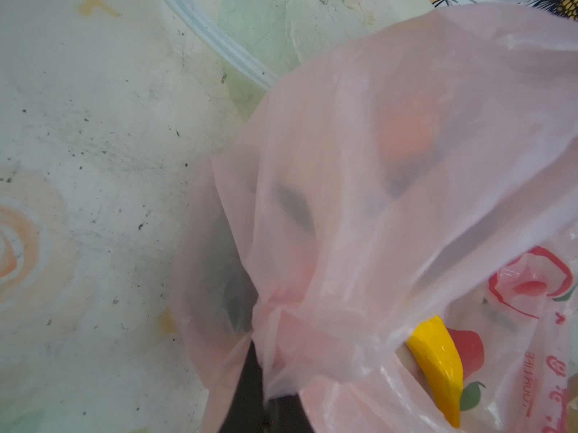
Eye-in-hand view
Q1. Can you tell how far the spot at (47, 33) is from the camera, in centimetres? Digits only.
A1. 11

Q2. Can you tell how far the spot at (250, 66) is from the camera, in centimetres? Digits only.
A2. 18

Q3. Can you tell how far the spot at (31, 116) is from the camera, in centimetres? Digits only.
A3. 10

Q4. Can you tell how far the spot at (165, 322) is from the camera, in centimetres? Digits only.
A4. 12

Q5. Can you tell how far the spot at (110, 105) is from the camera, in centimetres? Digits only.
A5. 12

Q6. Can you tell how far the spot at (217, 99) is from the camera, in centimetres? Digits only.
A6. 16

